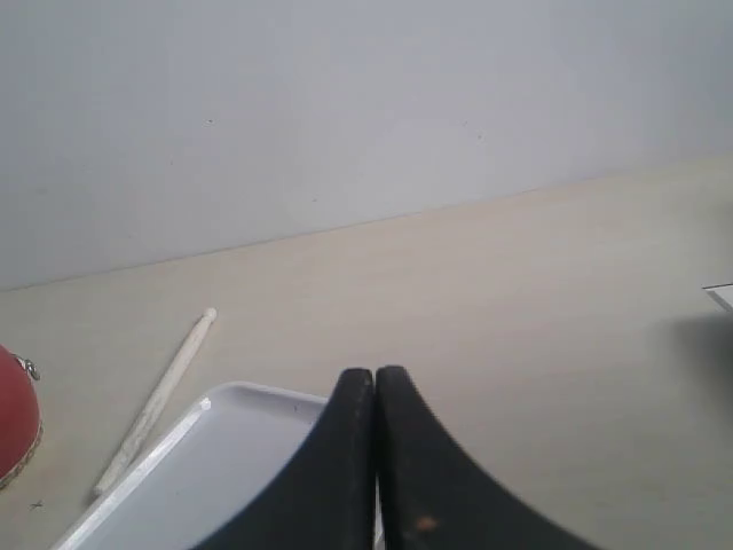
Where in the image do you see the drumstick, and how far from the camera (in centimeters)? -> [155, 401], 47.6 centimeters
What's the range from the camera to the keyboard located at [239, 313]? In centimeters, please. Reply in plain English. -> I don't see a keyboard.
